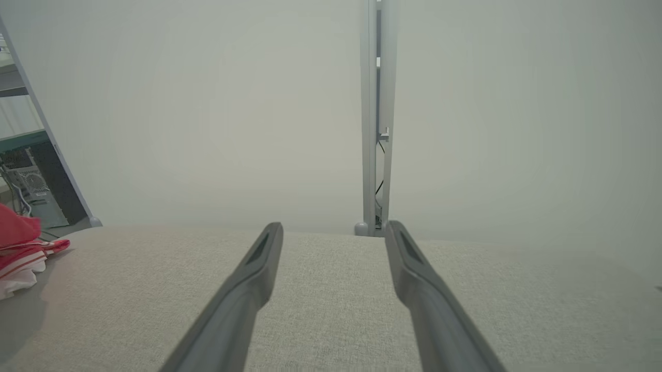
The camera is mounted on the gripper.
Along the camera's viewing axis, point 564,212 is 0.607 m out.
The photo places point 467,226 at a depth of 0.677 m.
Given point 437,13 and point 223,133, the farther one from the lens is point 223,133.
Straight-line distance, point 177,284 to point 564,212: 0.827 m.
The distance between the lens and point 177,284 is 0.336 m.
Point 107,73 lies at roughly 0.649 m from the camera.
